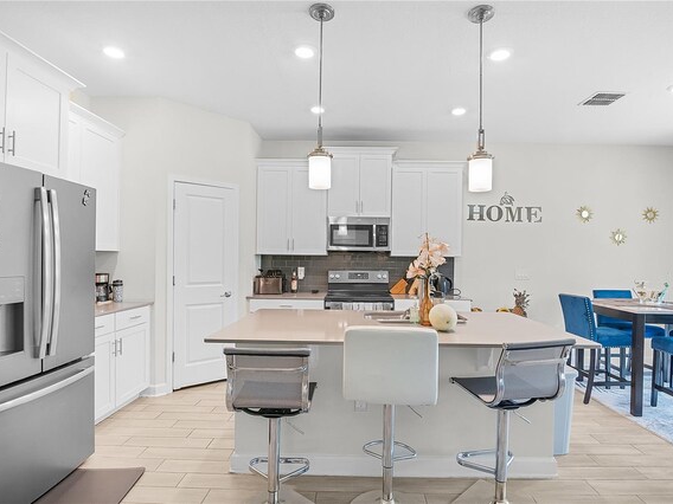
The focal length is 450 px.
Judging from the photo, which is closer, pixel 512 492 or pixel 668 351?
pixel 512 492

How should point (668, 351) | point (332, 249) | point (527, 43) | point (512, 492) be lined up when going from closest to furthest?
point (512, 492) < point (527, 43) < point (668, 351) < point (332, 249)

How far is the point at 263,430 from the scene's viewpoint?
2696 millimetres

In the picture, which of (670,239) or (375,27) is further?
(670,239)

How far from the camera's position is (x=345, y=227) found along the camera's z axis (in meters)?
5.16

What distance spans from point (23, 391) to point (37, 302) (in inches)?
17.0

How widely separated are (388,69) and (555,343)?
239 cm

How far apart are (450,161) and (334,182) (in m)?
1.41

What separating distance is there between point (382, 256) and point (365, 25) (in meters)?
3.07

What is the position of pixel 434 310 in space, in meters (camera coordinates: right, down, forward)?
(0.54, 0.33, 2.46)

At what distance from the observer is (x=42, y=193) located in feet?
7.60

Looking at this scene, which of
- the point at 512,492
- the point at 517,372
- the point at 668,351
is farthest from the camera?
the point at 668,351

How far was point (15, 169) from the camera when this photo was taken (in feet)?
7.28

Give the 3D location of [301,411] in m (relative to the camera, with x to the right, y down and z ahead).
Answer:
(-0.16, 0.73, 2.06)

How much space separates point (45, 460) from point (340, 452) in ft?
5.22

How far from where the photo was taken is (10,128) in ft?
8.46

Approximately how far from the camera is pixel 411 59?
326 cm

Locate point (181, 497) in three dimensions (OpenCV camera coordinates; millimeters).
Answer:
(-844, 1346, 2477)

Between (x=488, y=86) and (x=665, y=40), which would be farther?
(x=488, y=86)

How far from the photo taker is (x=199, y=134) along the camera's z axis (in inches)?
178

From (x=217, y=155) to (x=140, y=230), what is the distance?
42.9 inches

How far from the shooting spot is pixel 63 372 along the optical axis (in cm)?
257

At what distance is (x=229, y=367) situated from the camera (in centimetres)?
205
